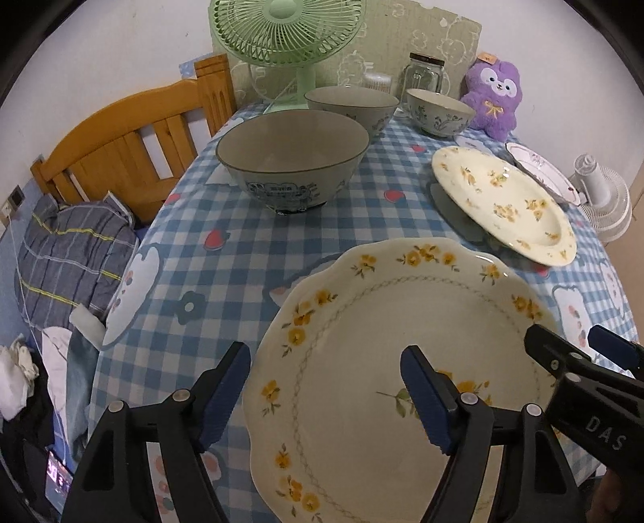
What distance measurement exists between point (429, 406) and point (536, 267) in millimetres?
231

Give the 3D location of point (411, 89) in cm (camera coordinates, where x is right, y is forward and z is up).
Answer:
(15.5, 32.2, 34.2)

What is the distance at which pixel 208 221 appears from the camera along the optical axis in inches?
8.71

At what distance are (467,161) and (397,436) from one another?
0.32 m

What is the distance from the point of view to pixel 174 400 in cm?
6.5

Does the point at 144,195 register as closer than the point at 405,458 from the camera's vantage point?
No

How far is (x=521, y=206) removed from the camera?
0.24m

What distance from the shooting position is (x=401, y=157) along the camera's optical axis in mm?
291

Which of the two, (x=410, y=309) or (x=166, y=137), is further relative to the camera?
(x=166, y=137)

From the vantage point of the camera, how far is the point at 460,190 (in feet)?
0.66

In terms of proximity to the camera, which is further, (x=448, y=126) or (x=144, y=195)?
(x=144, y=195)

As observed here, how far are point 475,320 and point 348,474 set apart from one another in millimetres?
131

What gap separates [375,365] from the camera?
142 mm

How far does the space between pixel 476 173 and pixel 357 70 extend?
37.1cm

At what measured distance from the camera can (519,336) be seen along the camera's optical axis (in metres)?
0.14

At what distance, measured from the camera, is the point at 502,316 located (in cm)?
14.8

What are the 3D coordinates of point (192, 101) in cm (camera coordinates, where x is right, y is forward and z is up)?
(-30.6, 39.8, 41.6)

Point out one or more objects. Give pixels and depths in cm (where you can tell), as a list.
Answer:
- glass jar [425,75]
- purple plush toy [493,97]
- green fan [286,44]
- round yellow-flowered plate [507,201]: 24.2 cm
